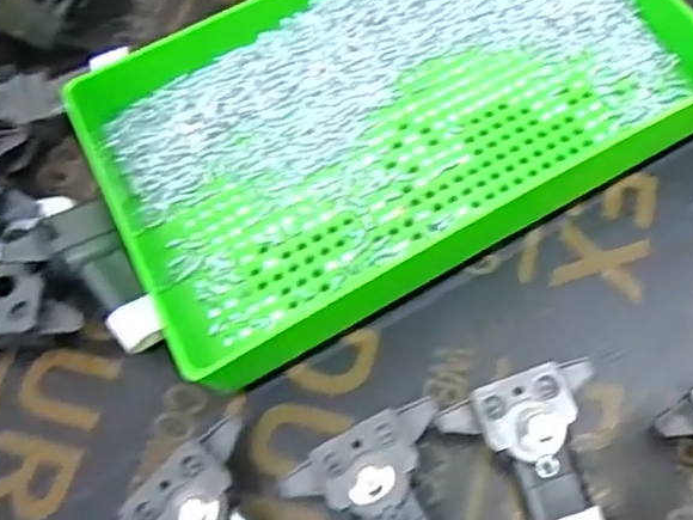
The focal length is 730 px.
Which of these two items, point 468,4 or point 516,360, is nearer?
point 516,360

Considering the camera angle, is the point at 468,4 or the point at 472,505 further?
the point at 468,4

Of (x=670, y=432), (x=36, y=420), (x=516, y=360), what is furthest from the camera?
(x=36, y=420)

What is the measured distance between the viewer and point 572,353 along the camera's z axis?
28.0 cm

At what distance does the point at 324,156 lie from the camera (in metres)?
0.318

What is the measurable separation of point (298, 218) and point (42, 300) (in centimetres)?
10.1

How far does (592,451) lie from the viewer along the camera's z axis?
0.870ft

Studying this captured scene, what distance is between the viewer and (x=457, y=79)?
1.069 feet

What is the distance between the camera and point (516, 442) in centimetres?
24.9

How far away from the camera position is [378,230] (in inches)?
11.92

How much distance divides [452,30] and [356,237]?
0.108 metres

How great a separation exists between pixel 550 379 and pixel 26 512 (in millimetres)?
199

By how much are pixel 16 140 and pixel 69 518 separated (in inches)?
6.39

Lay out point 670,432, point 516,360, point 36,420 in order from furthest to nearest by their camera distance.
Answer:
point 36,420 → point 516,360 → point 670,432

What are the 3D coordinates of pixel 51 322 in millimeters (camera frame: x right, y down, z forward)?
(-110, 23, 306)

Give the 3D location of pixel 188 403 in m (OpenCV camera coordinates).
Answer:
(-0.060, 0.056, 0.306)

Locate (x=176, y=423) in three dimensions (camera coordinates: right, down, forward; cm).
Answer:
(-6.3, 6.3, 30.3)

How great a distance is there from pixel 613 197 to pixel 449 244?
7.5cm

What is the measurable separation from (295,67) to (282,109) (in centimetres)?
2.2

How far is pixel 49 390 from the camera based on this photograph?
0.316m

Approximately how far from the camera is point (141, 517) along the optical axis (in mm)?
263

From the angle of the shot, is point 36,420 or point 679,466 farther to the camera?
point 36,420

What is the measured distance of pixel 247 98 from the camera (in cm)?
33.6
